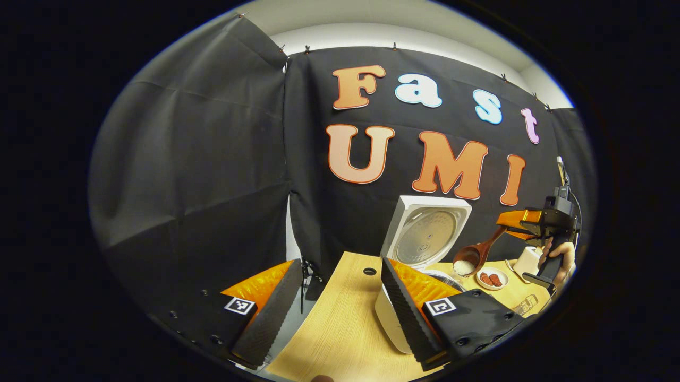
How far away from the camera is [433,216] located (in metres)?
0.351

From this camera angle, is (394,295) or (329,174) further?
(329,174)

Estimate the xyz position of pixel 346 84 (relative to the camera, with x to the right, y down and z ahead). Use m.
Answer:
(0.031, -0.644, 0.716)

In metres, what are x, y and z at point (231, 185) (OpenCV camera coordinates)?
(-0.383, -0.029, 0.513)

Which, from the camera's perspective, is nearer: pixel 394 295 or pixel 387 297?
pixel 394 295

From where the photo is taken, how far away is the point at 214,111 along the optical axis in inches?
15.15

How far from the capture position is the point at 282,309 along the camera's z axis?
8.4cm

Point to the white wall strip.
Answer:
(404, 37)

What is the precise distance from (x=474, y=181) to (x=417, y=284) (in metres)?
0.776

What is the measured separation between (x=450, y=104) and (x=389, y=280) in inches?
34.47

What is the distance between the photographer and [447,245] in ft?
1.315

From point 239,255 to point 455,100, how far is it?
1.240 metres

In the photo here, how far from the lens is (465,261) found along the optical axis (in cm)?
27.0

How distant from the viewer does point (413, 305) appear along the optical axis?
0.069m

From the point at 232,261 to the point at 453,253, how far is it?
102.4 cm

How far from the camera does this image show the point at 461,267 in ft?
0.874

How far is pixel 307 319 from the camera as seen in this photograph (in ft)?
1.141

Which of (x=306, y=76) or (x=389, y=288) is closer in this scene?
(x=389, y=288)
